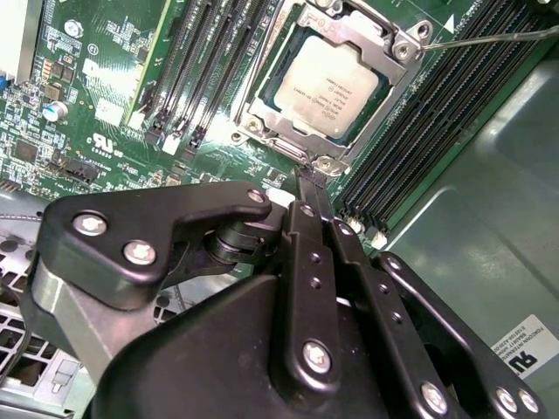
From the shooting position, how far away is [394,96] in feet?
0.596

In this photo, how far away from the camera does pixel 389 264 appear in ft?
0.407

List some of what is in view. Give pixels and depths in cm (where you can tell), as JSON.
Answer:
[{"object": "cpu", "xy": [331, 87], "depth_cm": 17.4}, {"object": "cover", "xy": [263, 108], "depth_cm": 18.0}, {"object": "thin wire lever", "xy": [489, 39]}]

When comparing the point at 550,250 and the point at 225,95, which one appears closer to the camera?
the point at 550,250

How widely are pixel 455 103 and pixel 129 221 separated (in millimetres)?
178

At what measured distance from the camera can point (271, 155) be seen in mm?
201

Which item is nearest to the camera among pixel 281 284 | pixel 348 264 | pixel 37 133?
pixel 281 284

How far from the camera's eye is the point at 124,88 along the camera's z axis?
0.591ft

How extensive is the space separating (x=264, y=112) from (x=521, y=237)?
0.134 metres

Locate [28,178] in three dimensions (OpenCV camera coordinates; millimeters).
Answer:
(-151, -17, 206)

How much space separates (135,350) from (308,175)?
0.387 feet

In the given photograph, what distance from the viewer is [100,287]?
2.67 inches

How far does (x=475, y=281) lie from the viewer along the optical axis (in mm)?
160

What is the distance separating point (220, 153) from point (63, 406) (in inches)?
6.62

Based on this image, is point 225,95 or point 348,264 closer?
point 348,264

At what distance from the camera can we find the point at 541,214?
0.481ft

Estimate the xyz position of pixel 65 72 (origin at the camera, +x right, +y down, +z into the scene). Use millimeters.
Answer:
(-108, -69, 174)

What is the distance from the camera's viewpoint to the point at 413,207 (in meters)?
0.219
